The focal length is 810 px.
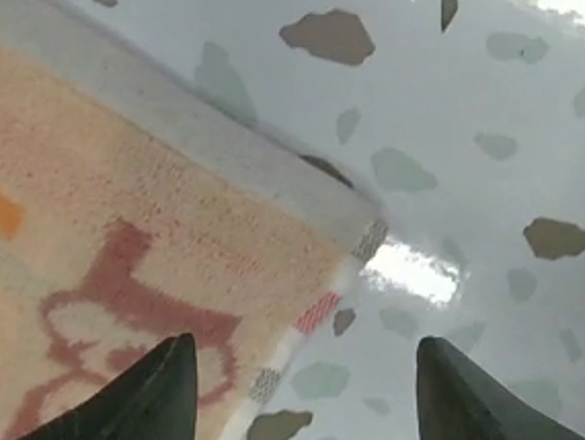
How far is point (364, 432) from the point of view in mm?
226

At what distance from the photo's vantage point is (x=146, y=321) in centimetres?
21.2

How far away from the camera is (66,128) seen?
193 millimetres

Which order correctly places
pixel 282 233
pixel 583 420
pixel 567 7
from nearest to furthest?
pixel 567 7 < pixel 282 233 < pixel 583 420

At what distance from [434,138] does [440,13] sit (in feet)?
0.10

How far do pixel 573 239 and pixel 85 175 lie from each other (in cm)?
12.3

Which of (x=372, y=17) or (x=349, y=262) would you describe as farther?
(x=349, y=262)

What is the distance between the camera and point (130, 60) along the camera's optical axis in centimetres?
18.8

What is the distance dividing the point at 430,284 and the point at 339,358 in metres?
0.03

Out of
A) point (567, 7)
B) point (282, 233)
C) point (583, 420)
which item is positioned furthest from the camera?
point (583, 420)

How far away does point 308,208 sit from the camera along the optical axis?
201 millimetres

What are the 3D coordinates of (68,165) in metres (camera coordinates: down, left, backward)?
(-0.013, 0.054, -0.197)

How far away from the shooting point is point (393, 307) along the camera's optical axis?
0.21 metres

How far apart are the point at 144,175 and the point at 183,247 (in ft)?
0.07

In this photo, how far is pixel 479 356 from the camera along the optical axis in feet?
0.71

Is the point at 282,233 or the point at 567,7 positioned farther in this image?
the point at 282,233

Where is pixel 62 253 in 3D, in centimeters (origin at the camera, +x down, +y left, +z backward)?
(0.9, 5.8, -20.5)

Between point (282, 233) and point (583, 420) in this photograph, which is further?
point (583, 420)

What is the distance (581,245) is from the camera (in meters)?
0.20

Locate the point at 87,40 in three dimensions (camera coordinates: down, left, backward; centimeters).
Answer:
(-4.1, 4.6, -18.6)

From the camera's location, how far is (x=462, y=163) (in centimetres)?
19.6

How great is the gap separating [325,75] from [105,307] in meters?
0.08

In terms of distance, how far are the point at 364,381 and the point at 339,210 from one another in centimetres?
5.1
